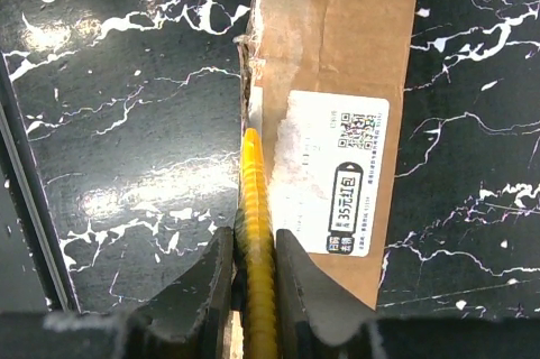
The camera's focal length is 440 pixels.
<question>Measure the width of the white label near (331, 134) from the image. [mm]</question>
<answer>49 mm</answer>
<question>How long is the white label near (331, 134), as best you can tell? [mm]</question>
<answer>74 mm</answer>
<question>What is the Euclidean distance between the white label near (331, 134) and the box near (325, 46)? [mm]</question>
<answer>39 mm</answer>
